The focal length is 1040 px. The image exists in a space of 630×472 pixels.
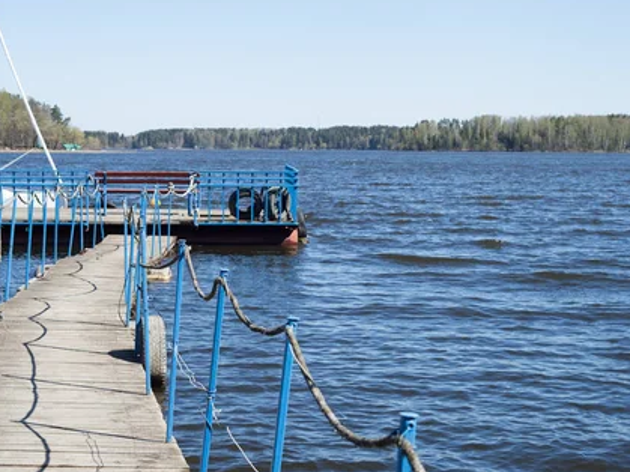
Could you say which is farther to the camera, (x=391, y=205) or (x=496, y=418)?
(x=391, y=205)

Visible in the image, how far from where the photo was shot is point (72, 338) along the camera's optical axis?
11533 millimetres

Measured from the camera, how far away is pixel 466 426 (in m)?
11.7

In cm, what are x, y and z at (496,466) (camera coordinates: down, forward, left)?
(230, 1038, -181)

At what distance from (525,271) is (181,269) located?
18.1m

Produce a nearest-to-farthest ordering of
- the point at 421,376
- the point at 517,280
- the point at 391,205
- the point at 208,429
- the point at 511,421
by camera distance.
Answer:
the point at 208,429
the point at 511,421
the point at 421,376
the point at 517,280
the point at 391,205

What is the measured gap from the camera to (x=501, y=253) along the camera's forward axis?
102ft

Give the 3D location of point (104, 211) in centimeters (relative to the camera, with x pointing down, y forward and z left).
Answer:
(-60, 2532, 511)

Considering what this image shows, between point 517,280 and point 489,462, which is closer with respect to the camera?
point 489,462

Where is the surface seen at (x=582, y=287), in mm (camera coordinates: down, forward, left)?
(1177, 23667, -6068)

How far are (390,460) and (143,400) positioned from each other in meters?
2.79

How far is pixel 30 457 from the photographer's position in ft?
24.5

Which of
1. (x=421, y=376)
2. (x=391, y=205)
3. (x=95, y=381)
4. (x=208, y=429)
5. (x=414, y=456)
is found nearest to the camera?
(x=414, y=456)

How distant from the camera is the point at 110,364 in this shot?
34.3 ft

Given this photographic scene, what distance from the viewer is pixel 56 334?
11.7m

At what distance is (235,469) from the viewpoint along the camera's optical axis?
33.0 feet

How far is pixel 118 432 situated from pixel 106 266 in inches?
395

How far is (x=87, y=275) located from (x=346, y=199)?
40804mm

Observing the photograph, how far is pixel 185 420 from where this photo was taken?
11.5m

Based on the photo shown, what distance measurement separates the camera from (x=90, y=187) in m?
30.3

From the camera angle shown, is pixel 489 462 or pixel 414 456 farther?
pixel 489 462

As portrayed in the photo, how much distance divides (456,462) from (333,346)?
569 centimetres

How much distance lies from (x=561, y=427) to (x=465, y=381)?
2.28m
